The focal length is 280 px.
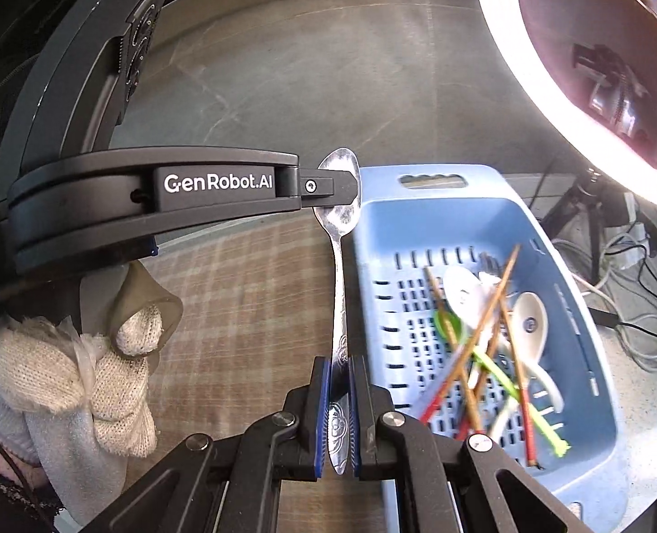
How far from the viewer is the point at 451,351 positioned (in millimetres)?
216

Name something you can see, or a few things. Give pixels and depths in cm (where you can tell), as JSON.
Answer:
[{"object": "metal spoon", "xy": [339, 267]}, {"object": "plaid cloth", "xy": [246, 303], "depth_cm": 27.0}, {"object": "blue slotted basket", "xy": [581, 385]}]

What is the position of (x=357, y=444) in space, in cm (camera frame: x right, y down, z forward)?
(0.8, 5.0, 6.7)

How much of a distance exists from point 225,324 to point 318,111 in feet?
0.890

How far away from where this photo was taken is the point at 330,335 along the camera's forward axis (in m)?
0.228

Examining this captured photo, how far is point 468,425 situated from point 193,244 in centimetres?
38.2

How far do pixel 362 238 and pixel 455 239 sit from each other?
122mm

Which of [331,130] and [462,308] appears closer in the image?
[462,308]

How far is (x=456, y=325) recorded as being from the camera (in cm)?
22.1

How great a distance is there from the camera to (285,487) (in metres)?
0.154

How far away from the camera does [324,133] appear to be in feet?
1.104

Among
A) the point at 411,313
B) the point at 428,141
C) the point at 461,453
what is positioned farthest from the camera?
the point at 428,141

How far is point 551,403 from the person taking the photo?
15.7 centimetres

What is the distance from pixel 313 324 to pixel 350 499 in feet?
0.485

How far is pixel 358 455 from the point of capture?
0.063 m

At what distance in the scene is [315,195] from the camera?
11.1cm

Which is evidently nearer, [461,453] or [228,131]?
[461,453]

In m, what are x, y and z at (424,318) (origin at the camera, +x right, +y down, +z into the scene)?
(0.087, 0.047, 0.243)
